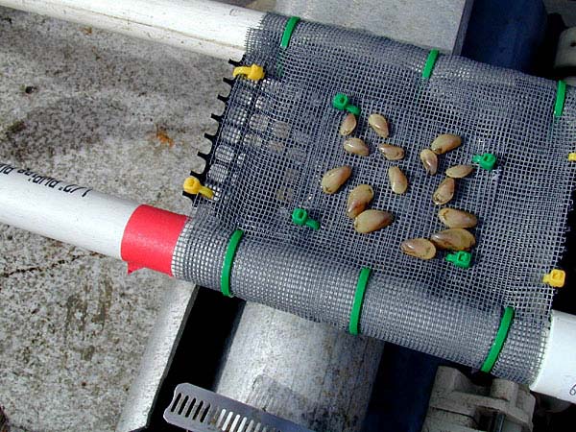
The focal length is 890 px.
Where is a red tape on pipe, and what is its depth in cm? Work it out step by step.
Location: (151, 238)
Edge pixels: (129, 273), (165, 210)
Span in the image = √((165 - 129)² + (273 - 210)²) = 73 px
True span ≈ 2.7 cm
Depth = focal length · true span / span in the image = 890 · 2.7 / 73 = 32.9 cm
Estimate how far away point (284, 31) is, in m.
0.362
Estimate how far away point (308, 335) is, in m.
0.355
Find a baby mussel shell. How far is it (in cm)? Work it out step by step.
Location: (453, 239)
Edge pixels: (430, 238), (475, 240)
Span in the image = √((475 - 430)² + (240 - 238)²) = 45 px
True span ≈ 1.6 cm
Depth = focal length · true span / span in the image = 890 · 1.6 / 45 = 31.6 cm
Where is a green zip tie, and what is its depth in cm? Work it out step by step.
Location: (229, 262)
Edge pixels: (223, 293), (236, 229)
Span in the image = √((236 - 223)² + (293 - 229)²) = 65 px
True span ≈ 2.4 cm
Depth = focal length · true span / span in the image = 890 · 2.4 / 65 = 32.9 cm
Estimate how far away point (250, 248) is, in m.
0.330
